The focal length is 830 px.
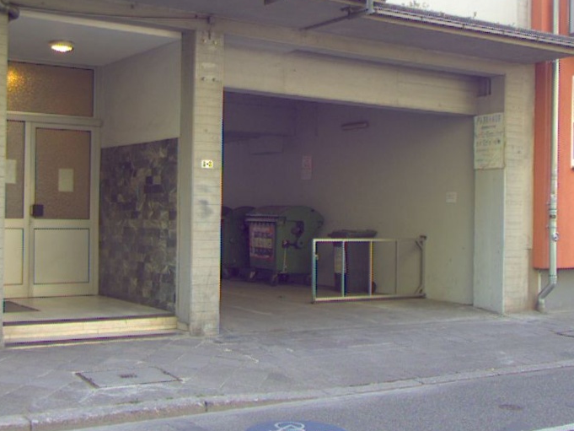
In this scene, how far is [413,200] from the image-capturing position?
46.3ft

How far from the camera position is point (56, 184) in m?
11.0

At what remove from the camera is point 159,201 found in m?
9.71

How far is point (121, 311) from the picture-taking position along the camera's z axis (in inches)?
360

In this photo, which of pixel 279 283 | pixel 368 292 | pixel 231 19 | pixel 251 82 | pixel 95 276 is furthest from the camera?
pixel 279 283

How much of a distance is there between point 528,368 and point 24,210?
252 inches

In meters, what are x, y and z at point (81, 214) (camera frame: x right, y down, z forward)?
(-2.85, -0.01, 11.20)

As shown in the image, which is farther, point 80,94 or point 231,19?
point 80,94

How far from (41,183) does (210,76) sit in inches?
118

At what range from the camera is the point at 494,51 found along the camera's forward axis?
12.2 meters

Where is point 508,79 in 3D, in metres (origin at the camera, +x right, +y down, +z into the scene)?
(3.20, -1.92, 12.64)

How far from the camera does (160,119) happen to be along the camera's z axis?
9788 millimetres

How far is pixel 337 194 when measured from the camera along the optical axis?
15.6 metres

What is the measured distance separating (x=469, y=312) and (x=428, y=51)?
3.51 meters

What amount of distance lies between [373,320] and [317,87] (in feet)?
9.91

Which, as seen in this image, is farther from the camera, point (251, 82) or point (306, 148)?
point (306, 148)

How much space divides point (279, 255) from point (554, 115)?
17.0 ft

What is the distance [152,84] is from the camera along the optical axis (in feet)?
32.9

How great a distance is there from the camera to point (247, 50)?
414 inches

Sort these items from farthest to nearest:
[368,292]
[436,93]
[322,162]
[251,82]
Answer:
[322,162], [368,292], [436,93], [251,82]

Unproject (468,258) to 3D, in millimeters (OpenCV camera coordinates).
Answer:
(2694, 627, 12966)

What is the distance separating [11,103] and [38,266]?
6.93 feet

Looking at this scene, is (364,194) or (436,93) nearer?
(436,93)
